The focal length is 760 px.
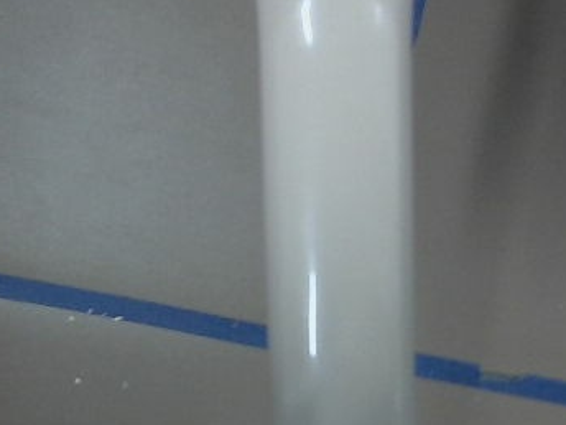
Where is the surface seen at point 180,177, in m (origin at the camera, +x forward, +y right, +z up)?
(0.265, -0.036, 0.012)

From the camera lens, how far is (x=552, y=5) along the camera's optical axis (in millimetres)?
236

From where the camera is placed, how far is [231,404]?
29.4cm

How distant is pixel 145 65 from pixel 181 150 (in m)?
0.031

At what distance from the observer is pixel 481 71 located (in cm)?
24.4

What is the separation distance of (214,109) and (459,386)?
0.442 ft

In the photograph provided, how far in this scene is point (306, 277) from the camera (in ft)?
0.388

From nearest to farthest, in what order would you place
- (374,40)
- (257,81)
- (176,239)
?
(374,40), (257,81), (176,239)

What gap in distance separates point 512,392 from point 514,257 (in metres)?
0.054

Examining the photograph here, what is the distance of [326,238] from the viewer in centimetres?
11.7

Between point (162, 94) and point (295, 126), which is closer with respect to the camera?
point (295, 126)

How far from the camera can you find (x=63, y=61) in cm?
25.5

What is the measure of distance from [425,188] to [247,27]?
79 millimetres

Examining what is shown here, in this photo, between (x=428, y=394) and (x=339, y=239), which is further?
(x=428, y=394)

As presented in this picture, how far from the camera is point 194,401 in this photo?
295 millimetres

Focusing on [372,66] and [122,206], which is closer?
[372,66]

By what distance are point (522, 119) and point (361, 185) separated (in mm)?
150

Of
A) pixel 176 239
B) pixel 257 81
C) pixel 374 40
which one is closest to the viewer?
pixel 374 40

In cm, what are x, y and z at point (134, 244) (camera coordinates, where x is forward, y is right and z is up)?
(27.5, -5.4, -1.2)

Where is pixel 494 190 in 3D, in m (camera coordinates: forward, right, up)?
(0.257, 0.071, 0.007)

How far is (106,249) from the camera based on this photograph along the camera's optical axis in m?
0.277

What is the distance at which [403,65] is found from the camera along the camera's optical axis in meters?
0.118
